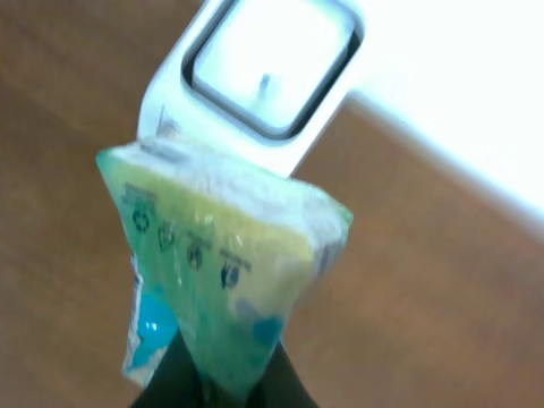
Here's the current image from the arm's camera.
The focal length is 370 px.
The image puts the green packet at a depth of 6.9cm.
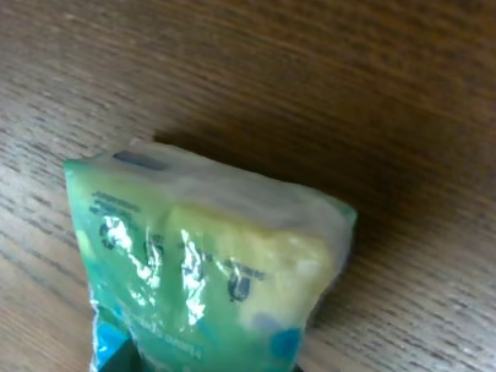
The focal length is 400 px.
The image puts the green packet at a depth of 6.5cm.
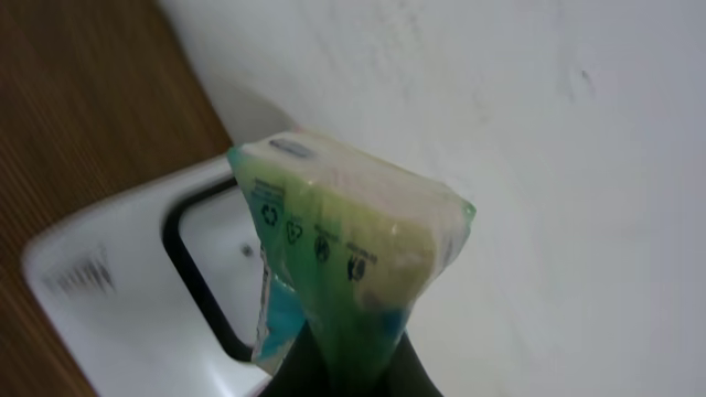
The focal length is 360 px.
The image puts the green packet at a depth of 6.9cm.
